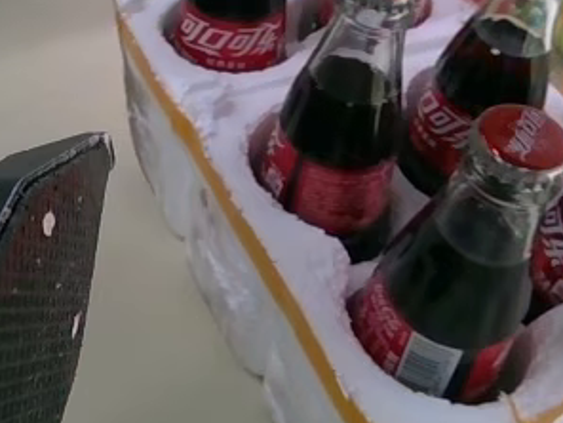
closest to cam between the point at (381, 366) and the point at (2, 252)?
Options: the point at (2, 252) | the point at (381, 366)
the point at (2, 252)
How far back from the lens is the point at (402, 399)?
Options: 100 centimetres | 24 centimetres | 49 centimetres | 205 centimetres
24 centimetres
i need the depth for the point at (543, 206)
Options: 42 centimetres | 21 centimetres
21 centimetres
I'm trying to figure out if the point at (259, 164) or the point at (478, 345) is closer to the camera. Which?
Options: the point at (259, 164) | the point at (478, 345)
the point at (478, 345)
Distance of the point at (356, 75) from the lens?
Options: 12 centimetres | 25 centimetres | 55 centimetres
25 centimetres
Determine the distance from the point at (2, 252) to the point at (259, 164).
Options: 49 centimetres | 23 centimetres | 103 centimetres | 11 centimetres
23 centimetres
